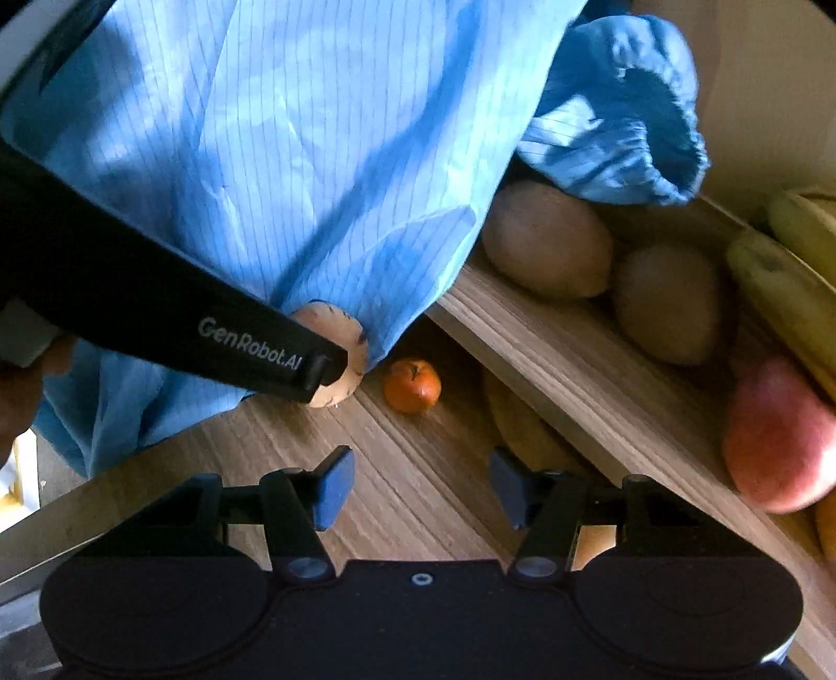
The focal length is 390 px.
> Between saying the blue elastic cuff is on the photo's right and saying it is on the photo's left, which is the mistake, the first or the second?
the second
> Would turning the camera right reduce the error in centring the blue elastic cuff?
yes
